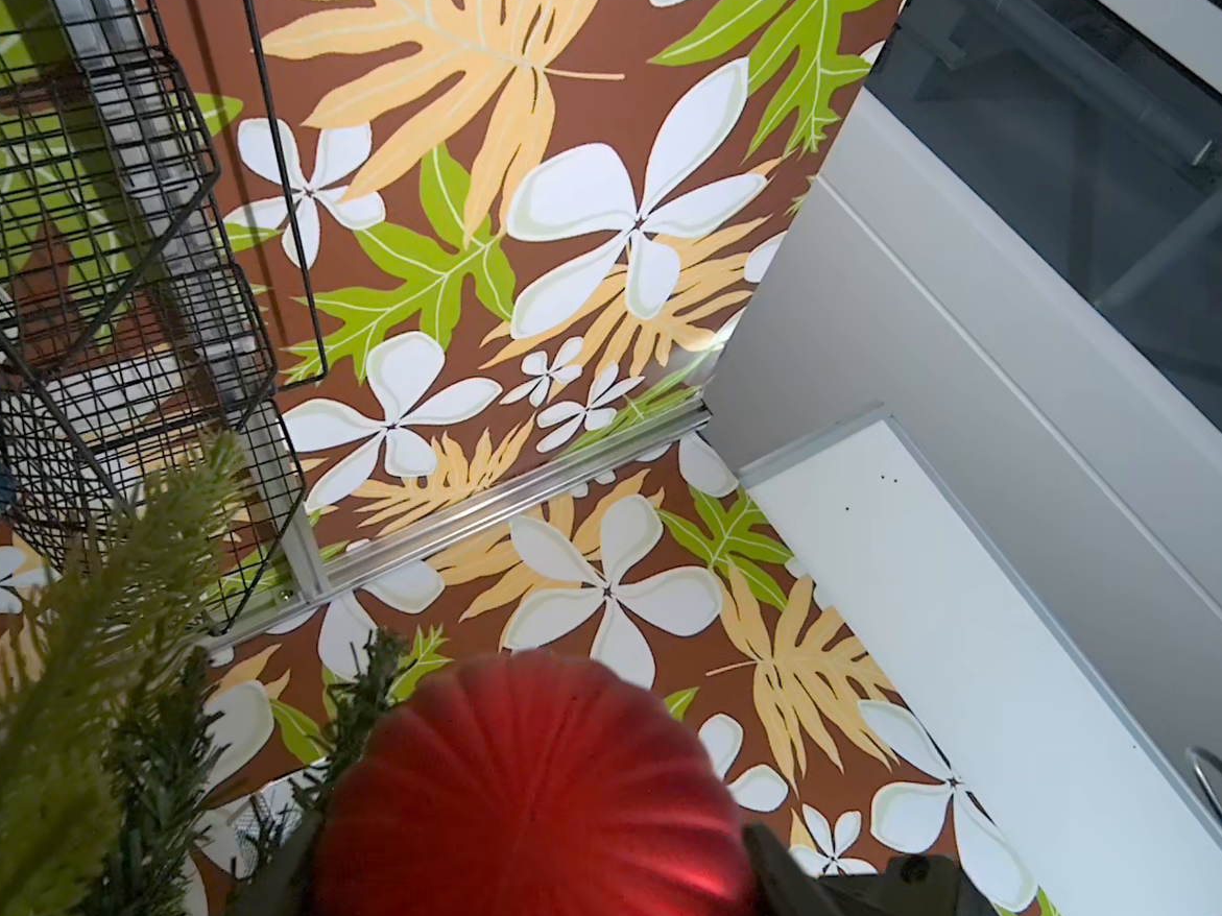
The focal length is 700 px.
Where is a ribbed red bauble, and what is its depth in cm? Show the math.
Pixel: (531, 870)
Edge pixels: (314, 878), (753, 878)
Apparent size = 753 - 314 = 439 px
Real size ≈ 4.8 cm
Depth = focal length × real size / apparent size = 700 × 4.8 / 439 = 7.7 cm
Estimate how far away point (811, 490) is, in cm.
96.1
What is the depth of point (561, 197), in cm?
52.1
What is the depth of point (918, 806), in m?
0.750
